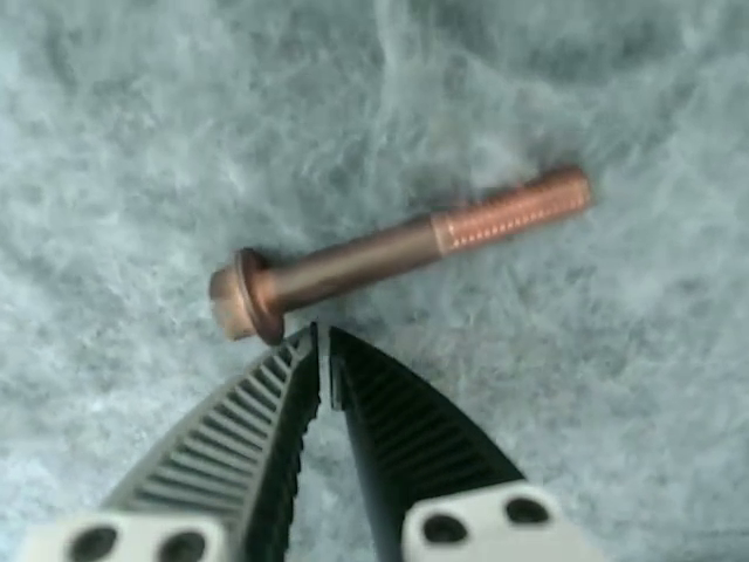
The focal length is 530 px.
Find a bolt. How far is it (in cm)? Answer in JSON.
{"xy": [398, 251], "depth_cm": 11.5}
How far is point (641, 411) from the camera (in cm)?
15.0
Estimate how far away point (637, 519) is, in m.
0.178
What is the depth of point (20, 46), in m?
0.097
